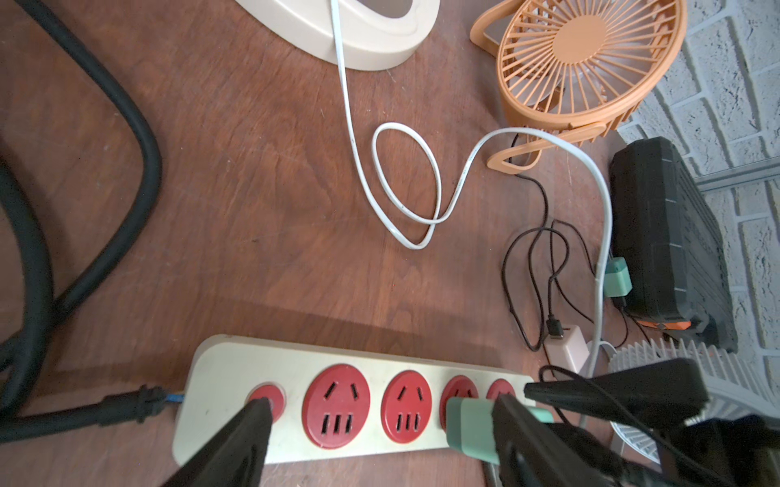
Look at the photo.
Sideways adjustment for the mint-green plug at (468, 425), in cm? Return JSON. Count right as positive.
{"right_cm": 5.0}
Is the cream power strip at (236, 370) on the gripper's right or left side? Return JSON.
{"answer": "left"}
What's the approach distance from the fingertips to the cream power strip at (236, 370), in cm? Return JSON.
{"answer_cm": 1.8}
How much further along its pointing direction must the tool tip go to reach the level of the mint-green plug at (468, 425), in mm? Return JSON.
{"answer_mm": 40}
